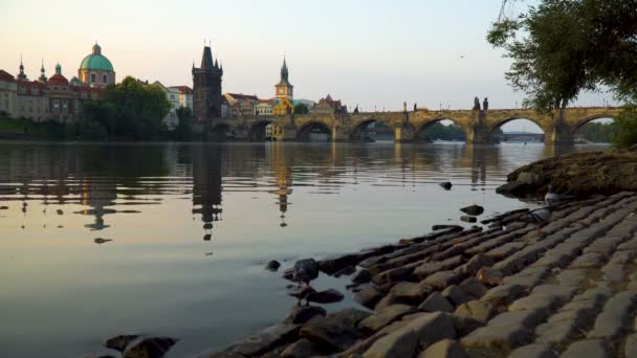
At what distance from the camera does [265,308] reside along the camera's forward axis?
5598 millimetres

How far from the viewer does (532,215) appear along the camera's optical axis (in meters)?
9.98

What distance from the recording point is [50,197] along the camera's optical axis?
14.1 m

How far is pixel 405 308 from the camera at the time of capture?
15.8 feet

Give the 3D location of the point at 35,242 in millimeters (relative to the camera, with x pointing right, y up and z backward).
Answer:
(-4134, -925, -8578)

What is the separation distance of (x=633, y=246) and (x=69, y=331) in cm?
605

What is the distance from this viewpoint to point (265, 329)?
196 inches

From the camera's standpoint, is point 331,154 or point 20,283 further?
point 331,154

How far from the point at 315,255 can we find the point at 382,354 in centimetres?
462

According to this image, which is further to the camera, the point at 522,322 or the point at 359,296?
the point at 359,296

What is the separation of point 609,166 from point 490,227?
8147mm

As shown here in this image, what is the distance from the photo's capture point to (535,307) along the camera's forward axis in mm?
4422

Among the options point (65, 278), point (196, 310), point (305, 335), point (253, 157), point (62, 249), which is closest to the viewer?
point (305, 335)

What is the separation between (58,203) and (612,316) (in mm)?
11785

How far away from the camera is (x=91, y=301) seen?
18.8ft

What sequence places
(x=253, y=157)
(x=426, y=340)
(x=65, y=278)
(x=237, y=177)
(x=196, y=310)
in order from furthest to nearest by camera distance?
1. (x=253, y=157)
2. (x=237, y=177)
3. (x=65, y=278)
4. (x=196, y=310)
5. (x=426, y=340)

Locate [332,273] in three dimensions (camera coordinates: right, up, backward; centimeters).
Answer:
(17, -112, -696)

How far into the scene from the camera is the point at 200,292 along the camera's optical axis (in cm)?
610

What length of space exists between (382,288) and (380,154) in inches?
1833

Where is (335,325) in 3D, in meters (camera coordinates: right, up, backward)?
(0.13, -1.12, -4.51)

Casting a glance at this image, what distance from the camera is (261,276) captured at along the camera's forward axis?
22.3 ft

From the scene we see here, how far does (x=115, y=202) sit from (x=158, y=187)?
367 cm
